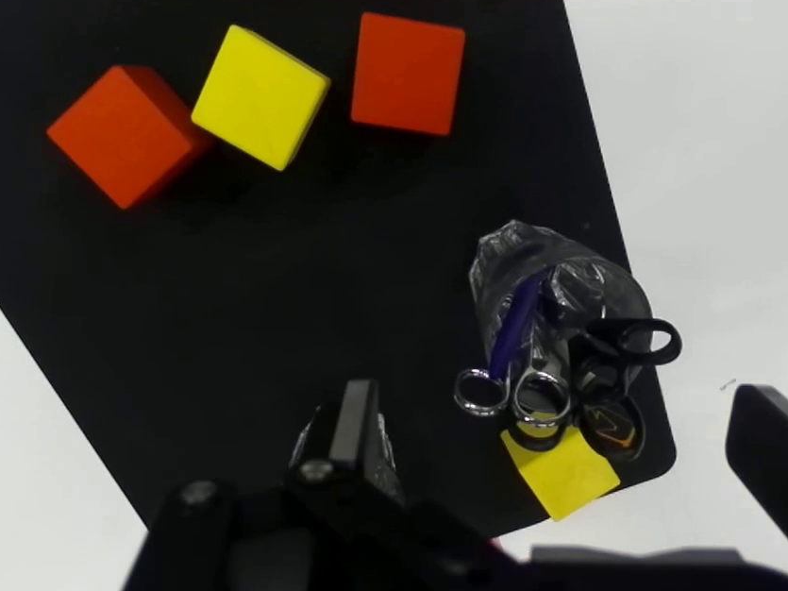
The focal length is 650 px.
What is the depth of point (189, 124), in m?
0.337
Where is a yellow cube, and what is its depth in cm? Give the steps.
Position in the image: (571, 479)
Edge pixels: (525, 482), (585, 441)
Size in the image = √((585 - 525)² + (482 - 441)²) = 73 px
Physical size ≈ 4.5 cm
Distance = focal length × physical size / size in the image = 650 × 4.5 / 73 = 40.1 cm
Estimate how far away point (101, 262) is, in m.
0.386
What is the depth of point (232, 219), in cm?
38.2
